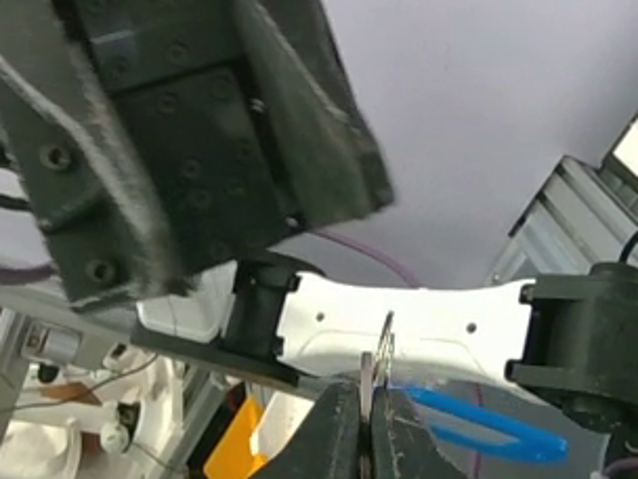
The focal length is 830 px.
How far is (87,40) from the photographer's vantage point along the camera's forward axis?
22.0 cm

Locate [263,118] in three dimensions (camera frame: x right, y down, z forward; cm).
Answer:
(-1.5, -3.2, 22.7)

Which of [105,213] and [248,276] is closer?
[105,213]

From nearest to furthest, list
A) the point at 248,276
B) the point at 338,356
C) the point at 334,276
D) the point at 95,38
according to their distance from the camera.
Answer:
the point at 95,38 → the point at 338,356 → the point at 248,276 → the point at 334,276

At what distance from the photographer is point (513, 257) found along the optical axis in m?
0.77

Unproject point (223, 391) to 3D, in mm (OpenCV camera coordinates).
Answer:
(-153, 247, 1340)

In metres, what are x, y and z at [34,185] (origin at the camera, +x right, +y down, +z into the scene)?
(-0.070, -0.013, 0.211)

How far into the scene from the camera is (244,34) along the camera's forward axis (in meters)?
0.22

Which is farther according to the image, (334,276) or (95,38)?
(334,276)

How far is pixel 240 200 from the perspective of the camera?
0.23 metres

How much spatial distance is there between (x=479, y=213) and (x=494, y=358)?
1.024 feet

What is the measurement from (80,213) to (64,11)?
2.08 inches

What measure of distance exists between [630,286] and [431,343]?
122mm

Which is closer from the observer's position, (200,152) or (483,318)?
(200,152)

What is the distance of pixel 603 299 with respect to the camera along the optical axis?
17.16 inches

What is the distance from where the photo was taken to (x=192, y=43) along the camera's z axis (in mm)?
224

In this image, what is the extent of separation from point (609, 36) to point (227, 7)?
54.7 cm

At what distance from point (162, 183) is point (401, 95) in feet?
1.61

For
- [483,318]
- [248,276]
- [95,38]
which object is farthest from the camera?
[248,276]

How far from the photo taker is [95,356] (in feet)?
3.03

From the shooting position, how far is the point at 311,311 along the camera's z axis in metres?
0.57

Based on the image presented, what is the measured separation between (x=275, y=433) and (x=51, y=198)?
68.9 centimetres

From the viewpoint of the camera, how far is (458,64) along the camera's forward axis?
68.4cm
